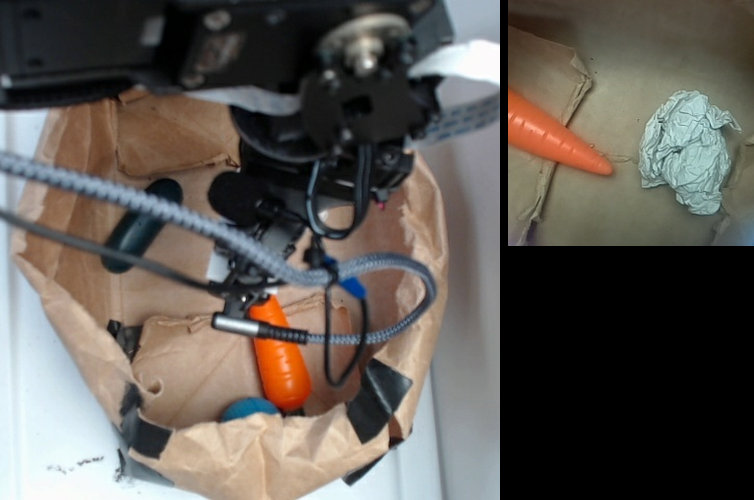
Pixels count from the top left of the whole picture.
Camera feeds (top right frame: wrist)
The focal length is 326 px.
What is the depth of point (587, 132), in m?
0.195
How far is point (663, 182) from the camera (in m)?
0.180
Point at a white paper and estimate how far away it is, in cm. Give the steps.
Position in the image: (688, 148)
Opposite edges: (675, 194), (701, 94)
Size in pixels = √((701 − 675)² + (194 − 94)²) = 103 px
Physical size ≈ 5.1 cm
Distance from the camera = focal length × physical size / size in pixels = 326 × 5.1 / 103 = 16.1 cm
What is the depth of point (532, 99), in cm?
19.3
